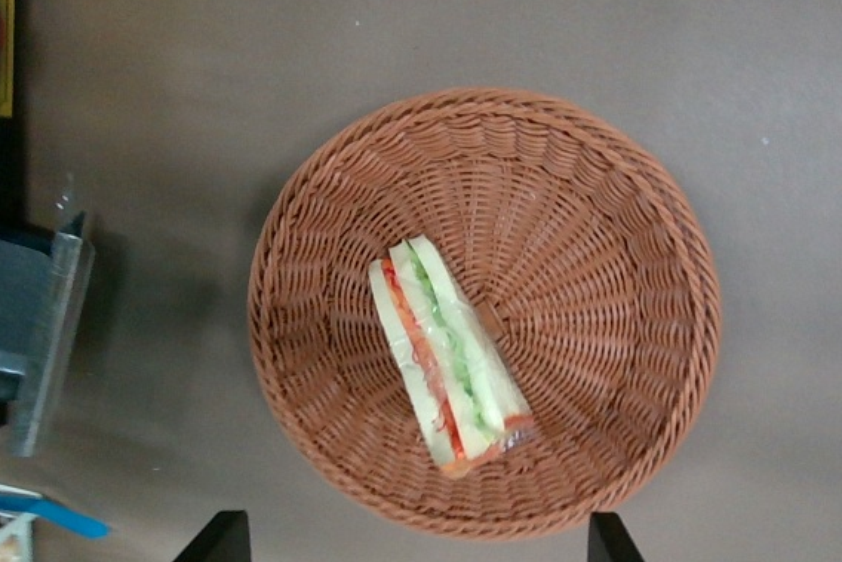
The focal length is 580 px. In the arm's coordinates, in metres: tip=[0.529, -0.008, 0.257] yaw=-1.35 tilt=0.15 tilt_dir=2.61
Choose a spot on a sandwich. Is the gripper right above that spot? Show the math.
Sandwich: at (443, 353)
Spot straight below the gripper: (473, 347)
Gap right in the image ≈ -0.017 m
Gap up in the image ≈ -0.003 m
Image right, in the arm's axes = (cos(yaw), sin(yaw)) = (cos(-1.35), sin(-1.35)) = (0.219, -0.976)
Image up, in the arm's axes = (-sin(yaw), cos(yaw)) = (0.976, 0.219)
Move = gap right × image right + gap up × image up = -0.017 × (0.219, -0.976) + (-0.003) × (0.976, 0.219) = (-0.007, 0.016) m
Target = tip + move = (0.529, -0.008) + (-0.007, 0.016) = (0.522, 0.008) m
Distance to move = √((-0.007)² + 0.016²) = 0.017 m
Lined up (within 0.02 m)? 0.017 < 0.02, so yes
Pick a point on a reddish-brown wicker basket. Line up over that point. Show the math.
Reddish-brown wicker basket: at (641, 240)
Spot straight below the gripper: (473, 347)
Gap right in the image ≈ 0.099 m
Gap up in the image ≈ 0.053 m
Image right, in the arm's axes = (cos(yaw), sin(yaw)) = (cos(-1.35), sin(-1.35)) = (0.219, -0.976)
Image up, in the arm's axes = (-sin(yaw), cos(yaw)) = (0.976, 0.219)
Move = gap right × image right + gap up × image up = 0.099 × (0.219, -0.976) + 0.053 × (0.976, 0.219) = (0.073, -0.085) m
Target = tip + move = (0.529, -0.008) + (0.073, -0.085) = (0.602, -0.093) m
Distance to move = √(0.073² + (-0.085)²) = 0.112 m
Already lined up (within 0.02 m)? 0.112 ≥ 0.02, so no
